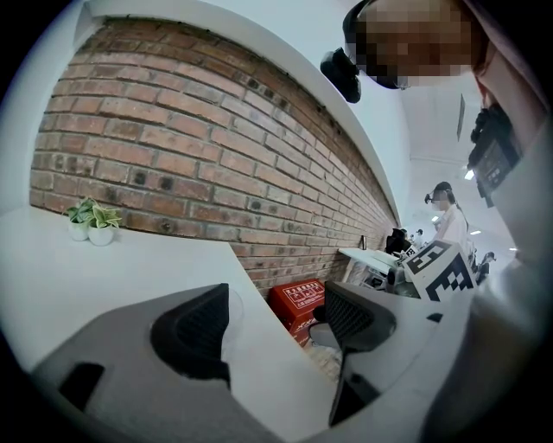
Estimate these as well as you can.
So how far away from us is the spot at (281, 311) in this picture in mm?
529mm

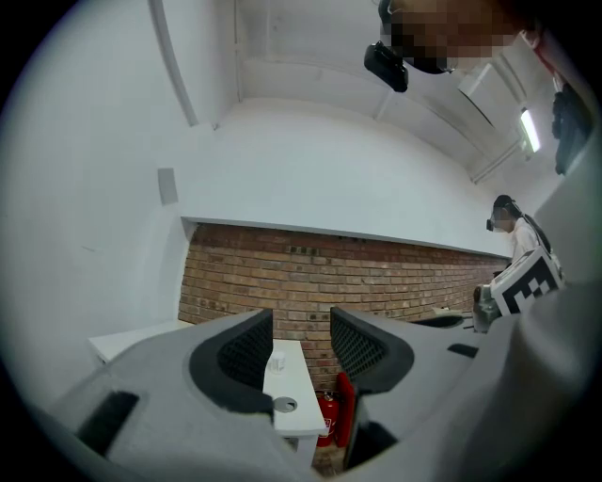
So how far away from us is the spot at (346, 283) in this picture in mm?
887mm

